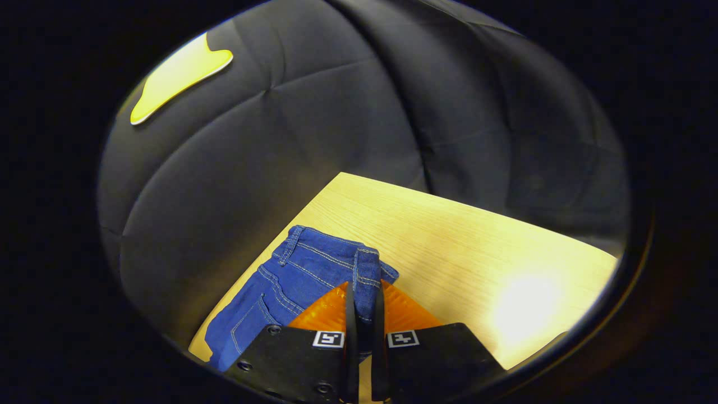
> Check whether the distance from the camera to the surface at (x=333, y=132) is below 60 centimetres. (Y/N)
Y
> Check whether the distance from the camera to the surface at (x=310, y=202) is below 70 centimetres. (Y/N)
Y
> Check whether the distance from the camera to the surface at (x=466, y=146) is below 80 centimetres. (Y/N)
Y
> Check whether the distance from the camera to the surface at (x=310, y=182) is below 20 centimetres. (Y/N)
N
